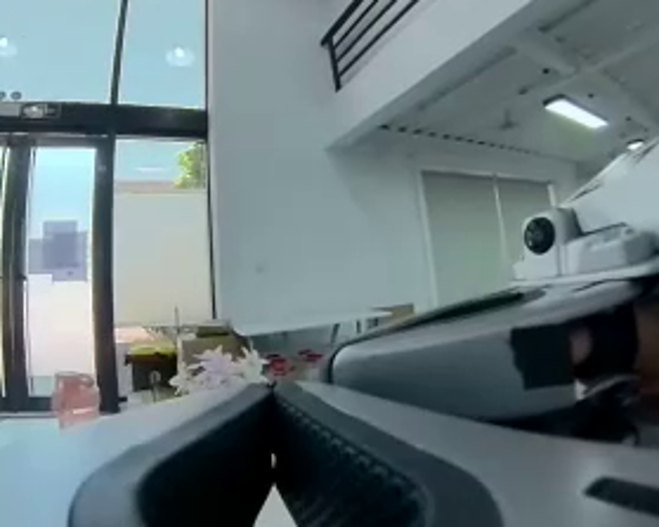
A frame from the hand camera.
Between pixel (1, 244) and pixel (119, 8), the greater distance from the camera belongs to pixel (119, 8).
In camera coordinates, pixel (135, 159) has a depth of 9.0 ft.
The distance separating pixel (135, 159) and pixel (494, 81) is roughly 10.6 ft.
From the viewpoint of this photo, pixel (582, 95) is 9.9 ft away.
As the crow flies, pixel (246, 277) to pixel (152, 277) is 2.6 ft.
The camera is separated from pixel (246, 277) by 9.6 ft.
